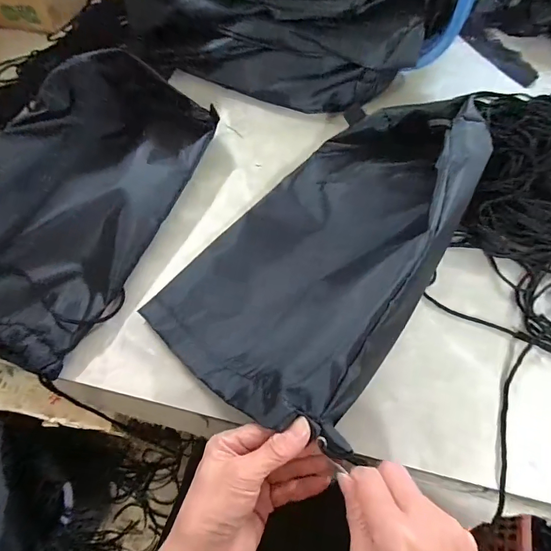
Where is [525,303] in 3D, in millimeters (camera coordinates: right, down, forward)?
(266, 29, 403)

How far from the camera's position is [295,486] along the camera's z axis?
11.43 inches

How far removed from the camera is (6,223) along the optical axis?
1.560ft

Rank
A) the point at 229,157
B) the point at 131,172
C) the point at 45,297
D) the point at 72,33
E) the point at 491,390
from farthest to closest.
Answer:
the point at 72,33 > the point at 229,157 > the point at 131,172 > the point at 45,297 > the point at 491,390

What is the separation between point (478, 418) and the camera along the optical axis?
0.347 metres

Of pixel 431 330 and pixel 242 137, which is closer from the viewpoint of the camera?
pixel 431 330

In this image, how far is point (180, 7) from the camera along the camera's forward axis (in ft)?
1.916

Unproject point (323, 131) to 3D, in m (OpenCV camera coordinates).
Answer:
(0.069, -0.209, 0.550)

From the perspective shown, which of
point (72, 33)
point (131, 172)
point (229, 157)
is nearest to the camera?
point (131, 172)

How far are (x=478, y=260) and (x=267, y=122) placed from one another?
14.06 inches

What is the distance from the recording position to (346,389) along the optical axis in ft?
0.945

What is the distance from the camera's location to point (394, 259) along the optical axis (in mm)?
323

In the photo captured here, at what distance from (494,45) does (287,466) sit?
0.739 m

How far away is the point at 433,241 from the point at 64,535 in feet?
2.549

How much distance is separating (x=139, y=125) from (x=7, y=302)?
0.898 ft

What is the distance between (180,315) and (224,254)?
0.092m

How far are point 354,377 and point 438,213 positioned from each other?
162mm

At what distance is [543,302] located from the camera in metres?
0.401

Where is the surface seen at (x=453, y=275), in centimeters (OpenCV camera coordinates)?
(19.7, 0.0, 41.9)

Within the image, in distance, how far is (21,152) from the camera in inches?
19.45

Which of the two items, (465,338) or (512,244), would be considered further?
(512,244)

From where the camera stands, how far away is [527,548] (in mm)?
636

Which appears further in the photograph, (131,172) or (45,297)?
(131,172)
